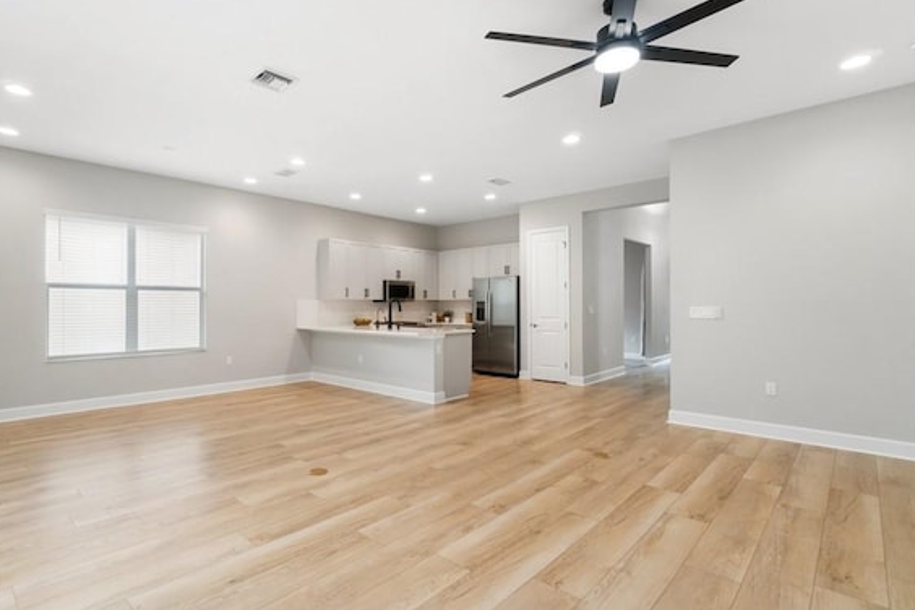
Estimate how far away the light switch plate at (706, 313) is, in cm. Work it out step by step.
Endpoints: (688, 312), (723, 312)
Actual size ≈ 34.3 cm
Size in pixels = 723 - 688 = 35 px
Focal length ≈ 450 px
Distance = focal length × actual size / size in pixels = 450 × 34.3 / 35 = 441.0 cm
